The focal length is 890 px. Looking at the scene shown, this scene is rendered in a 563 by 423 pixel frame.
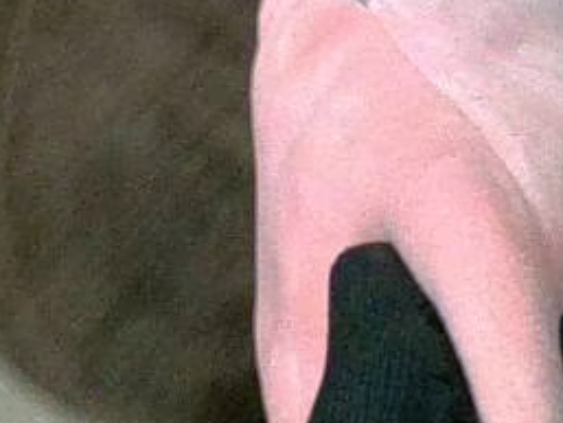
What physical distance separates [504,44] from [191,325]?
46.0 cm

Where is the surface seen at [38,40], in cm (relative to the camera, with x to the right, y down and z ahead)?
(-13.2, -9.5, 52.2)

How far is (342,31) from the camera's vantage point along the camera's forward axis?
15.1 centimetres

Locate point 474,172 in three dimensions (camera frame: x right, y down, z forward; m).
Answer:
(0.018, -0.004, 0.081)

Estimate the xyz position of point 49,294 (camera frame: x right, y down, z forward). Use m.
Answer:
(-0.130, 0.048, 0.538)

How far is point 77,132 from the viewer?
0.524 meters

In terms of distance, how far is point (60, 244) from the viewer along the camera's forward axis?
0.533 metres

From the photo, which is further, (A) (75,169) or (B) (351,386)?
(A) (75,169)

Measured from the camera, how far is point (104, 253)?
1.766 ft

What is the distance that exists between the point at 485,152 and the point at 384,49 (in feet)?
0.167

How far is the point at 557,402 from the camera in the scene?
63 millimetres

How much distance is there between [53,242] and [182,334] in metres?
0.095

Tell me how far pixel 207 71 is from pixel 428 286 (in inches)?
18.21

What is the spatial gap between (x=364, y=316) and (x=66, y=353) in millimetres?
499

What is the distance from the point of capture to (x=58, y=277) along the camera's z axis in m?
0.537

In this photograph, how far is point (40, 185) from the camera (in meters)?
0.528

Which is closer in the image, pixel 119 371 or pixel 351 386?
pixel 351 386

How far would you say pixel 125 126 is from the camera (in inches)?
20.74

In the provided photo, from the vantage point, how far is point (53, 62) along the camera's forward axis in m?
0.521
